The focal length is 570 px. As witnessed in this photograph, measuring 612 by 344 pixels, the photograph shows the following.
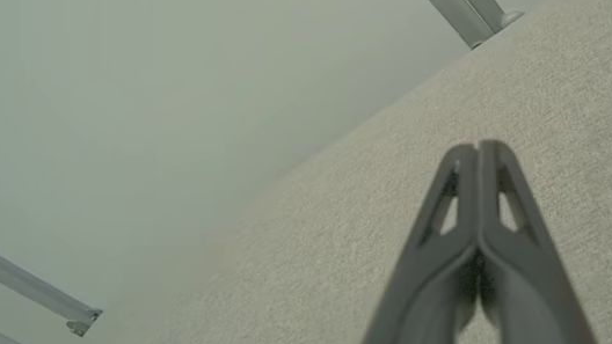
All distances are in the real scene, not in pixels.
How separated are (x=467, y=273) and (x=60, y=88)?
996mm

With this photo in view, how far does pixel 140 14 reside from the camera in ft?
2.837

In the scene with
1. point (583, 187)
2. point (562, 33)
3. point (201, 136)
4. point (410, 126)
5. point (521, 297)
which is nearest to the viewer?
point (521, 297)

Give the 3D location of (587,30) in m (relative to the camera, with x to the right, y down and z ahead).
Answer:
(0.182, -0.092, 0.341)

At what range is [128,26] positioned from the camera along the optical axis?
883 mm

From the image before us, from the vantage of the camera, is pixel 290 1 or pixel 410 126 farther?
pixel 290 1

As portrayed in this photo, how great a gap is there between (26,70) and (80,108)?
9.2cm

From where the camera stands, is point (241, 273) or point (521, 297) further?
point (241, 273)

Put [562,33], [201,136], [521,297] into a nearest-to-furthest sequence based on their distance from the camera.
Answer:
[521,297] < [562,33] < [201,136]

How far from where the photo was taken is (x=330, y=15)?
797mm

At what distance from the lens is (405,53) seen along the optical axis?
809 mm

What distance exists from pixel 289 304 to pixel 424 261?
0.334 m

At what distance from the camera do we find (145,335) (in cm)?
57.9

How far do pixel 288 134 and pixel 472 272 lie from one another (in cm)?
87.4

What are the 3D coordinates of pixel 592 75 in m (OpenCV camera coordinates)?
(0.165, -0.054, 0.303)

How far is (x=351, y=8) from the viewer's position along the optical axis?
2.567 feet

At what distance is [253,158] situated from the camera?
99.7 centimetres

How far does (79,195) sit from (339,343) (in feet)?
2.941

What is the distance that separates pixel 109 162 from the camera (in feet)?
3.505

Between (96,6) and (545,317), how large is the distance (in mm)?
900

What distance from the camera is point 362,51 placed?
823 mm

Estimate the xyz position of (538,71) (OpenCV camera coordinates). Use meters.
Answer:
(0.151, -0.065, 0.352)

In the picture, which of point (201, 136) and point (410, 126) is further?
point (201, 136)
